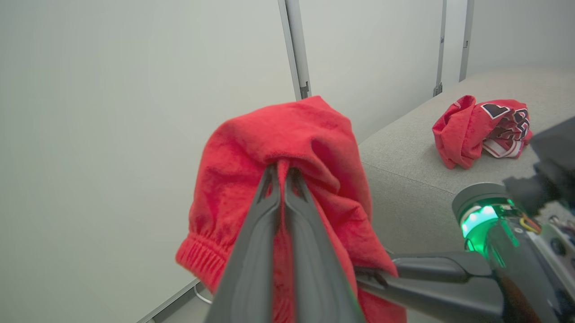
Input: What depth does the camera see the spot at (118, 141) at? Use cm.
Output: approx. 46.3 cm
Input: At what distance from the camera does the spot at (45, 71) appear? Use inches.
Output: approx. 14.4 in
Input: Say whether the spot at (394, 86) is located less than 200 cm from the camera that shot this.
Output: yes
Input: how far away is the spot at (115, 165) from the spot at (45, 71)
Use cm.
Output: approx. 20.9 cm
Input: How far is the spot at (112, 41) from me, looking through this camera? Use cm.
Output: approx. 41.5 cm
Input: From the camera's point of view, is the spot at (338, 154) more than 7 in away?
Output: no
